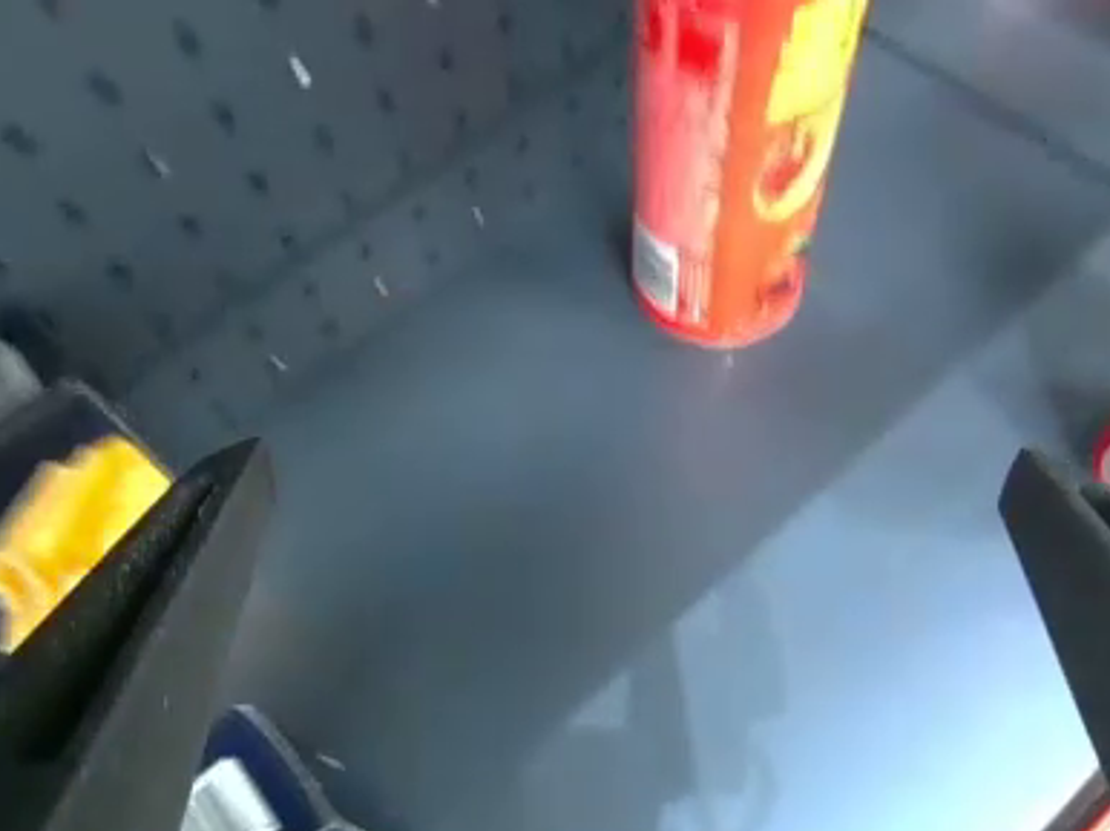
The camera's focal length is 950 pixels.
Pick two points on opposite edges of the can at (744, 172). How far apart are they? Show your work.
Actual size ≈ 5.8 cm
Edges: (637, 171), (824, 174)
Apparent size = √((824 - 637)² + (174 - 171)²) = 187 px
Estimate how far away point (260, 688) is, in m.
0.308
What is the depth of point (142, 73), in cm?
23.9
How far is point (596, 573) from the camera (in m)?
0.320
